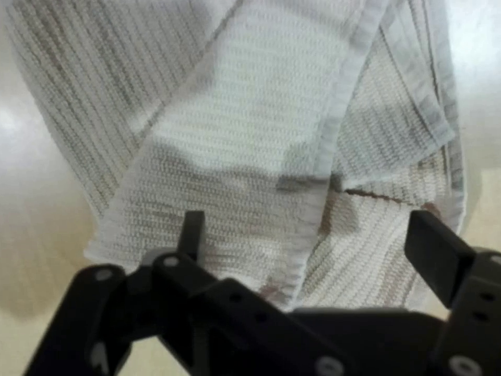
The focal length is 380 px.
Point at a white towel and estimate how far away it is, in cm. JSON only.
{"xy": [249, 147], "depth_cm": 22.7}
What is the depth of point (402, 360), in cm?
8.1
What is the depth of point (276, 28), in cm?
20.3
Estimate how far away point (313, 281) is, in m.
0.249
